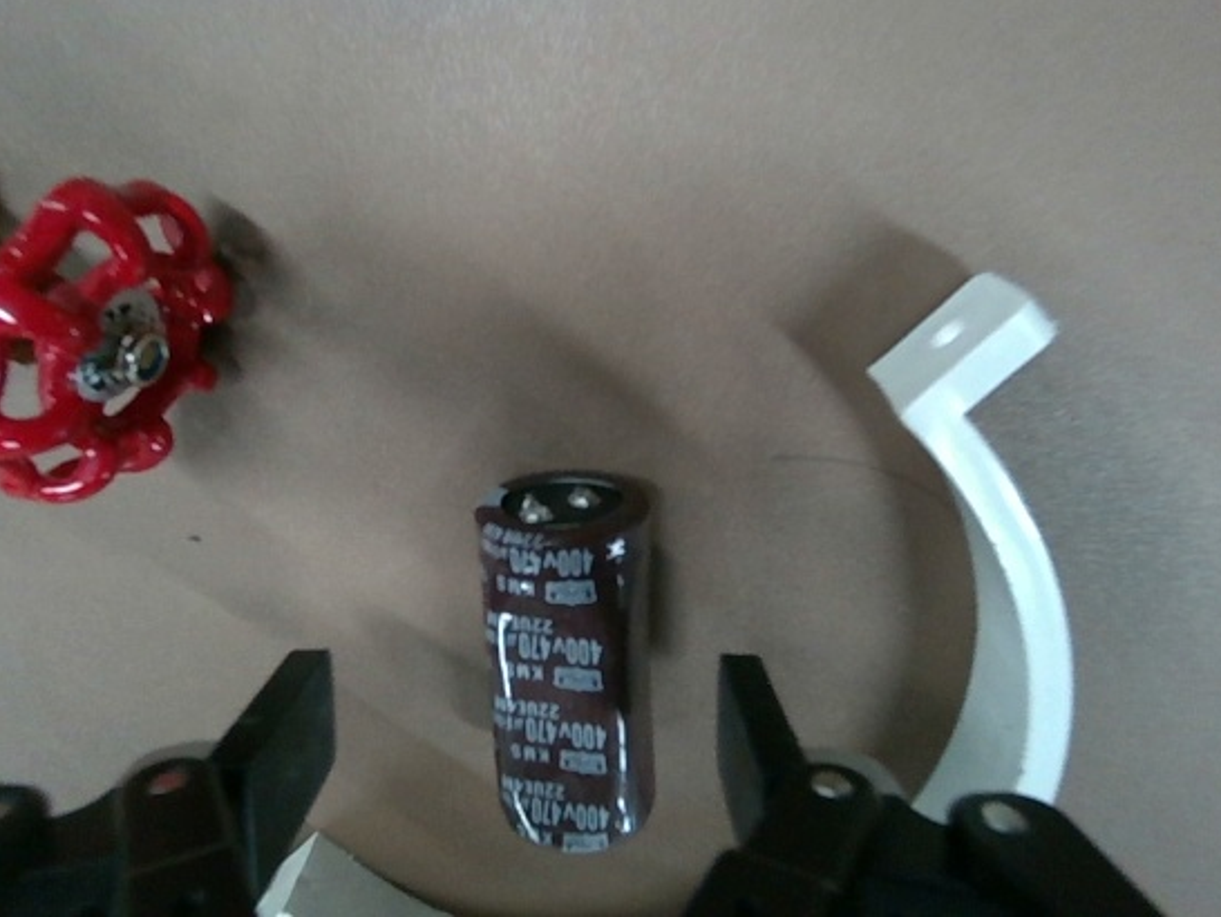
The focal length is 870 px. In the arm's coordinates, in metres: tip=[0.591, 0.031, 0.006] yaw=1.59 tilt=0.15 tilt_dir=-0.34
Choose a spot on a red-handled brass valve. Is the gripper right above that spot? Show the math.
Red-handled brass valve: pixel (110, 336)
Going straight down, the gripper lands at: (523, 717)
Gap right in the picture ≈ -0.055 m
Gap up in the picture ≈ 0.078 m
Picture right, in the arm's axes = (cos(yaw), sin(yaw)) = (cos(1.59), sin(1.59)) = (-0.019, 1.000)
Picture up, in the arm's axes = (-sin(yaw), cos(yaw)) = (-1.000, -0.019)
Move = gap right * picture right + gap up * picture up = -0.055 * (-0.019, 1.000) + 0.078 * (-1.000, -0.019) = (-0.077, -0.056) m
Goal = tip + move = (0.591, 0.031) + (-0.077, -0.056) = (0.514, -0.025) m
Length of the move = sqrt((-0.077)^2 + (-0.056)^2) = 0.095 m
Lined up (within 0.02 m)? 0.095 >= 0.02, so no
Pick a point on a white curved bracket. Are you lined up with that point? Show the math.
White curved bracket: pixel (989, 329)
Going straight down, the gripper lands at: (523, 717)
Gap right in the picture ≈ 0.076 m
Gap up in the picture ≈ 0.076 m
Picture right, in the arm's axes = (cos(yaw), sin(yaw)) = (cos(1.59), sin(1.59)) = (-0.019, 1.000)
Picture up, in the arm's axes = (-sin(yaw), cos(yaw)) = (-1.000, -0.019)
Move = gap right * picture right + gap up * picture up = 0.076 * (-0.019, 1.000) + 0.076 * (-1.000, -0.019) = (-0.077, 0.075) m
Goal = tip + move = (0.591, 0.031) + (-0.077, 0.075) = (0.514, 0.106) m
Length of the move = sqrt((-0.077)^2 + 0.075^2) = 0.107 m
Lined up (within 0.02 m)? 0.107 >= 0.02, so no
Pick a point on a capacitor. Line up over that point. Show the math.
Capacitor: pixel (562, 535)
Going straight down, the gripper lands at: (523, 717)
Gap right in the picture ≈ 0.009 m
Gap up in the picture ≈ 0.043 m
Picture right, in the arm's axes = (cos(yaw), sin(yaw)) = (cos(1.59), sin(1.59)) = (-0.019, 1.000)
Picture up, in the arm's axes = (-sin(yaw), cos(yaw)) = (-1.000, -0.019)
Move = gap right * picture right + gap up * picture up = 0.009 * (-0.019, 1.000) + 0.043 * (-1.000, -0.019) = (-0.043, 0.008) m
Goal = tip + move = (0.591, 0.031) + (-0.043, 0.008) = (0.548, 0.039) m
Length of the move = sqrt((-0.043)^2 + 0.008^2) = 0.044 m
Lined up before the move (within 0.02 m)? 0.044 >= 0.02, so no
